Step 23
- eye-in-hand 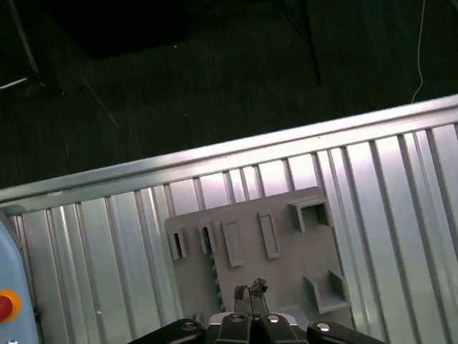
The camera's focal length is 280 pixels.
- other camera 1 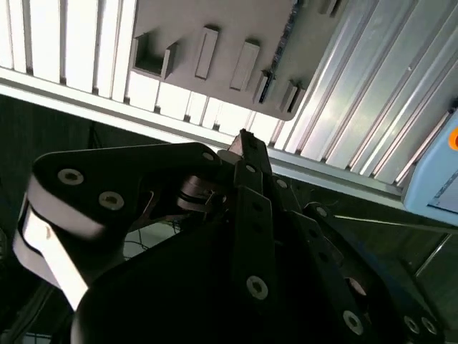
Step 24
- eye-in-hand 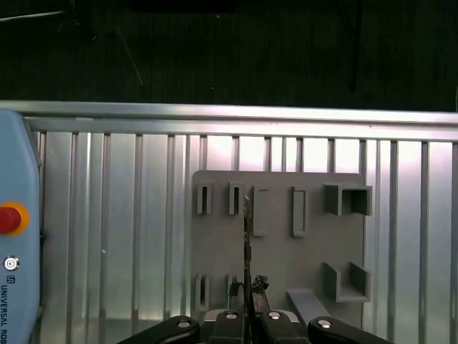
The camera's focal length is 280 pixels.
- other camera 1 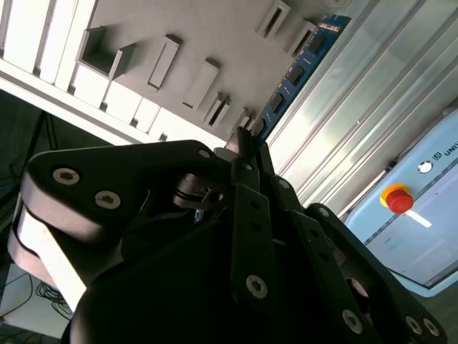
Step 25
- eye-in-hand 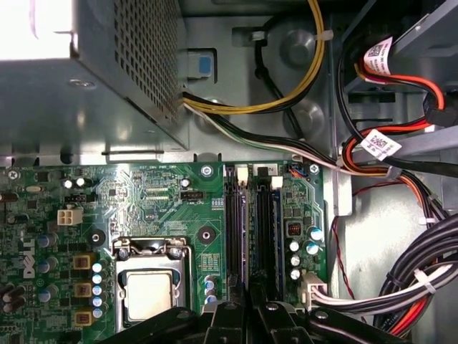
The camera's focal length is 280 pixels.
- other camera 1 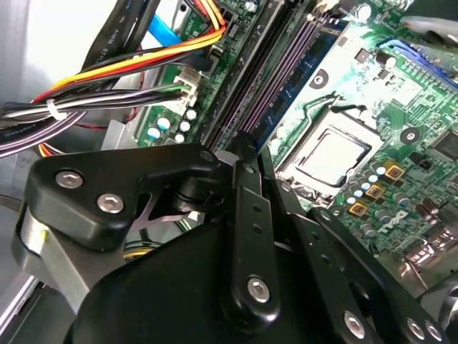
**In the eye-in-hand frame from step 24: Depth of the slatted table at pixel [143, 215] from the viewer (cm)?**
34.6

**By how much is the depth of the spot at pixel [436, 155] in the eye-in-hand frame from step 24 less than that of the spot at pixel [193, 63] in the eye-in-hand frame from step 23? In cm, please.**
85.3

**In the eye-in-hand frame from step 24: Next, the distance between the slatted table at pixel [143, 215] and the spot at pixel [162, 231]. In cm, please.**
3.0

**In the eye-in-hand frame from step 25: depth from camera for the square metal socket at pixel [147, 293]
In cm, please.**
18.4

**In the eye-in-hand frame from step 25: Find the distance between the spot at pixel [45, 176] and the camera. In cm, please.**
19.2

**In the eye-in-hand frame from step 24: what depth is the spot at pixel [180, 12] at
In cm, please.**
114.3

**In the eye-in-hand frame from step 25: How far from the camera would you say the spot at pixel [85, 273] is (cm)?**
18.8

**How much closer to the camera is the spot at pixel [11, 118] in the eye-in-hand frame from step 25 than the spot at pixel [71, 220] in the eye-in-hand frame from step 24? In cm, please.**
24.8

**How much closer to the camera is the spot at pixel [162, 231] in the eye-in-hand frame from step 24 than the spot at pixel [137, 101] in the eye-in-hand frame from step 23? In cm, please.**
84.7

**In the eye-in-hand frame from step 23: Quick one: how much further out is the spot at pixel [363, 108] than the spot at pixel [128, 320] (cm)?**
83.9

